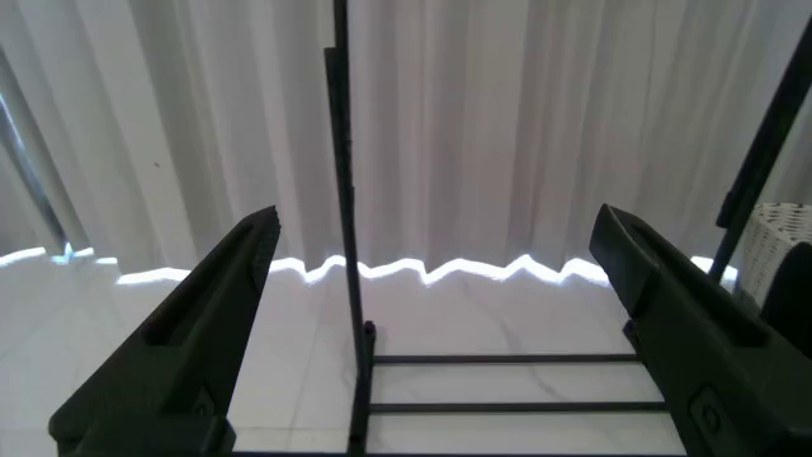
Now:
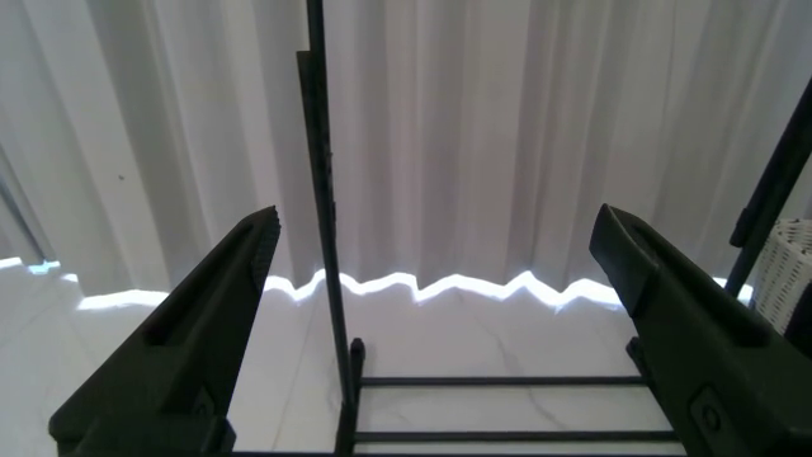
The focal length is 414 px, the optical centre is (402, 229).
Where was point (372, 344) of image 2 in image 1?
[383, 326]
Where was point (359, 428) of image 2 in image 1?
[373, 401]
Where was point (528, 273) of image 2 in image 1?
[526, 256]
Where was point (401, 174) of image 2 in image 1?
[411, 165]
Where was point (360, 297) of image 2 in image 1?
[371, 281]
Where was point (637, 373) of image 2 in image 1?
[632, 352]
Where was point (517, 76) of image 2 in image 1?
[520, 73]
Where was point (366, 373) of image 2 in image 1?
[378, 352]
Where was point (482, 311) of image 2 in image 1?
[487, 296]
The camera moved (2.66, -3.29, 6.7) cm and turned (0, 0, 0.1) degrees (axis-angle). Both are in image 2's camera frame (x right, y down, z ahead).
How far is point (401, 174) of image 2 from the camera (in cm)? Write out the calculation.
In image 1: (411, 165)
Lens distortion: small
Without the rotation = (411, 165) rotated by (0, 0, -0.1) degrees = (411, 165)
Parallax in x = 411 - 401 = 10 px
Pixels from centre = 411 - 402 = 9 px
Depth = (focal length * move right - pixels from centre * move ahead) / parallax = (414 * 2.66 - 9 * 6.7) / 10 = (1101.24 - 60.3) / 10 = 1040.94 / 10 = 104.1 cm
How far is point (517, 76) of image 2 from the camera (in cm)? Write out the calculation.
In image 1: (520, 73)
Lens distortion: small
Without the rotation = (520, 73) rotated by (0, 0, -0.1) degrees = (520, 73)
Parallax in x = 520 - 517 = 3 px, too small to triangulate
Depth by eye ~ 93.9 cm
